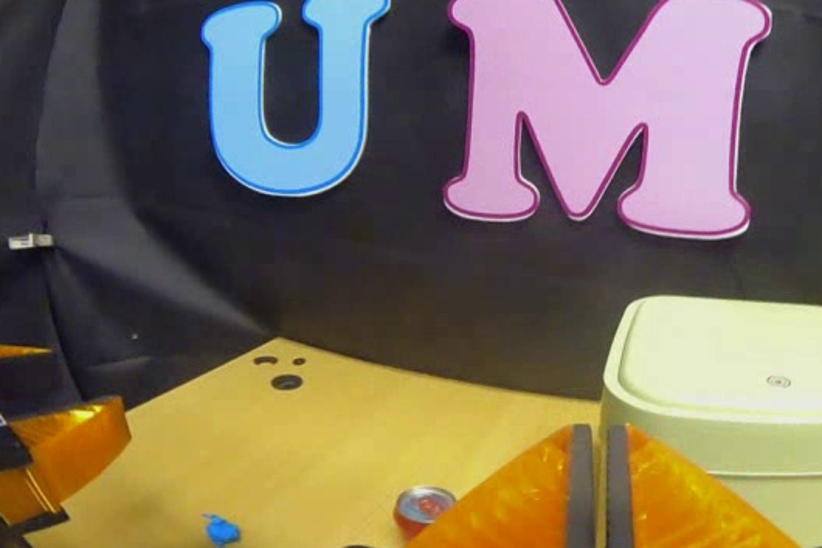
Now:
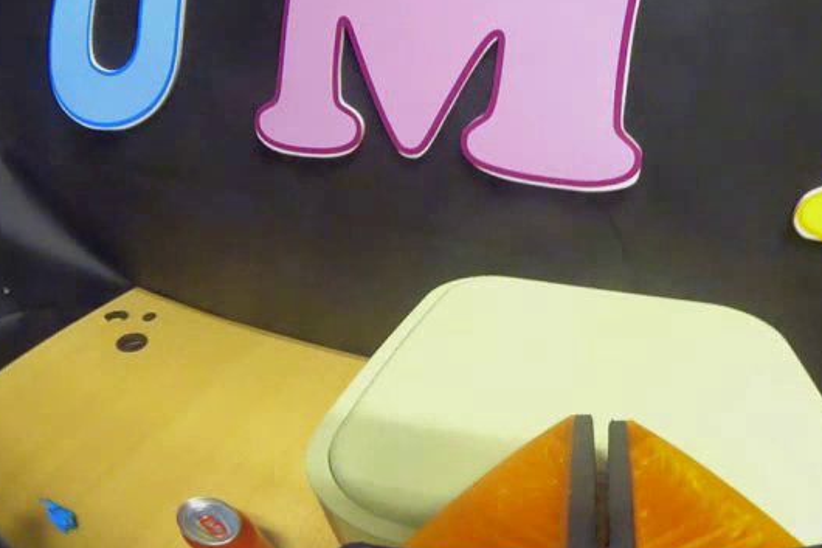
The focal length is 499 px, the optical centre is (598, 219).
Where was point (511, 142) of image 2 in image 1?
[654, 205]
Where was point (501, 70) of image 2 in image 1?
[646, 153]
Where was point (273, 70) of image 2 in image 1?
[460, 152]
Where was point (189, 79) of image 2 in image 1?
[374, 156]
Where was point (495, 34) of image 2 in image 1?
[641, 126]
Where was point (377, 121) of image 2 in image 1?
[551, 193]
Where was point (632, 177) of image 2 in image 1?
[743, 226]
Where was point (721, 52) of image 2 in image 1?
[802, 129]
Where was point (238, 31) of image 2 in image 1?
[418, 118]
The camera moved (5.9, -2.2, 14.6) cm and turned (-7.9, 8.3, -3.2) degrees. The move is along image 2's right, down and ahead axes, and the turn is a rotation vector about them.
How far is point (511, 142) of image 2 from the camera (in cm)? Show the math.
Match in image 1: (654, 205)
Lens distortion: too large to triangulate
Depth by eye ≈ 39.9 cm
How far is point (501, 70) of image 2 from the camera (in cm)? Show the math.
Match in image 1: (646, 153)
Lens distortion: too large to triangulate
Depth by eye ≈ 37.0 cm
